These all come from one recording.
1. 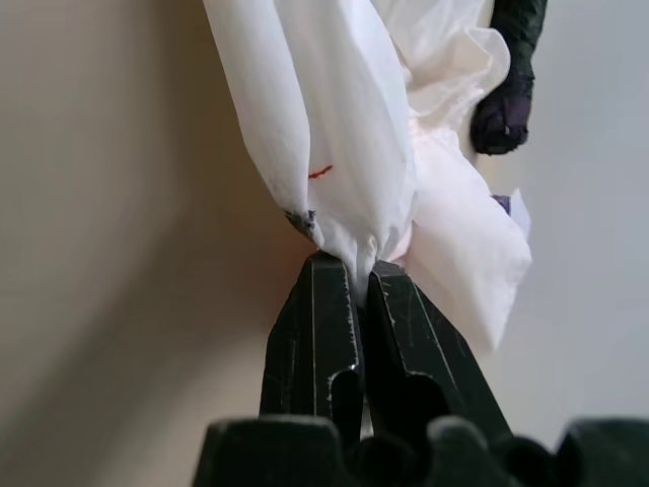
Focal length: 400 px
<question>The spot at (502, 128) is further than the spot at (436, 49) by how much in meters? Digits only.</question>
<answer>0.233</answer>
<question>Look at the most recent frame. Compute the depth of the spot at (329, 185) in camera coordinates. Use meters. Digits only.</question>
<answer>0.085</answer>
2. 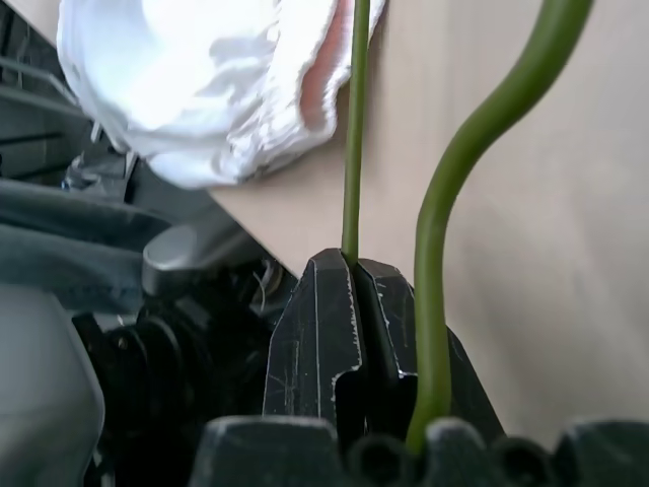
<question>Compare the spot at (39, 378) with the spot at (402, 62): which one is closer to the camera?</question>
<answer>spot at (402, 62)</answer>
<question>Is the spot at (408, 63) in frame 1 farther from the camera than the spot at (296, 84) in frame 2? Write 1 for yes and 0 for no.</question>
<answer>1</answer>
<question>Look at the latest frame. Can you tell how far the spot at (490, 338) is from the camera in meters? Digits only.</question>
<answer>0.119</answer>
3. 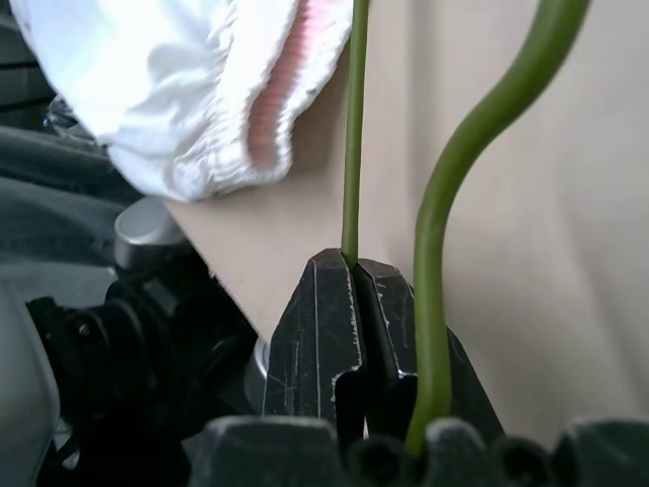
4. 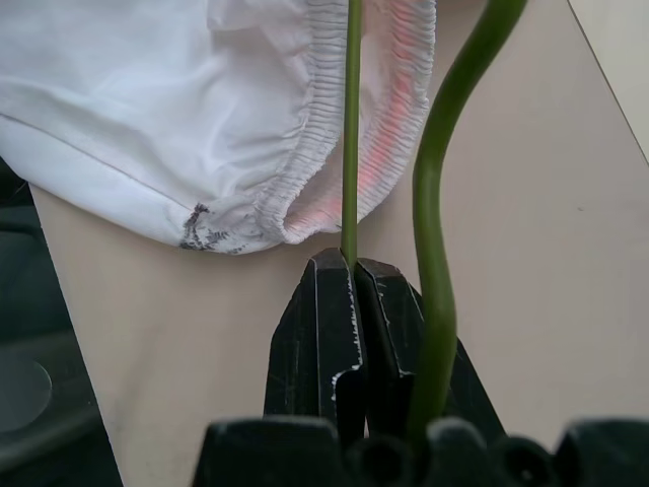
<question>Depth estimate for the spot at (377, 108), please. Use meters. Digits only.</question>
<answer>0.147</answer>
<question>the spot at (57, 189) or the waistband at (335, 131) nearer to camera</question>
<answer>waistband at (335, 131)</answer>
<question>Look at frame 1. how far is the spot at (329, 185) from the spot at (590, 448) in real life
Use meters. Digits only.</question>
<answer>0.061</answer>
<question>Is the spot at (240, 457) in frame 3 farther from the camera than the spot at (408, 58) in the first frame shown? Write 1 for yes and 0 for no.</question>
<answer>0</answer>
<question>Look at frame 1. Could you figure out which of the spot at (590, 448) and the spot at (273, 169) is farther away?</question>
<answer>spot at (273, 169)</answer>
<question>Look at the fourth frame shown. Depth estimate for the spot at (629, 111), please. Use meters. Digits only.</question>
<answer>0.283</answer>
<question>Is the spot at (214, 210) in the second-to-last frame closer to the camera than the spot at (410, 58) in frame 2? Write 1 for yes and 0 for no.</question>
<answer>0</answer>
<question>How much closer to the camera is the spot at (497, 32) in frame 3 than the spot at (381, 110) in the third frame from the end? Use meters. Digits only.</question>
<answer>0.044</answer>
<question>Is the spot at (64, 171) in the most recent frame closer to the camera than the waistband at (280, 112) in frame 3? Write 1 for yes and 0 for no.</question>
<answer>0</answer>
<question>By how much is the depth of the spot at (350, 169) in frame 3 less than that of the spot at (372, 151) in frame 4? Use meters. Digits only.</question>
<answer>0.049</answer>
